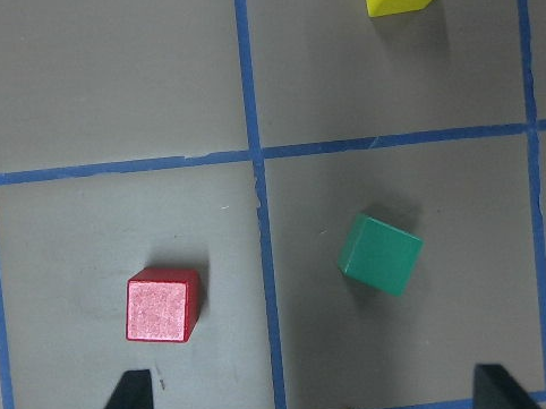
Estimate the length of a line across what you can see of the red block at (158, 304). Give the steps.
Actual size ~ 5.7 cm
Opposite edges: (127, 304), (197, 304)
Apparent size = 197 - 127 = 70 px
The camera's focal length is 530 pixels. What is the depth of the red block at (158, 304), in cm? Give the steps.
Depth = focal length * actual size / apparent size = 530 * 5.7 / 70 = 43.2 cm
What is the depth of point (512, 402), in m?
0.122
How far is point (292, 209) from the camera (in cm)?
45.8
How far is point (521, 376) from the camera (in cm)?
46.2
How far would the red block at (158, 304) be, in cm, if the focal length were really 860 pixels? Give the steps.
Depth = focal length * actual size / apparent size = 860 * 5.7 / 70 = 70.0 cm
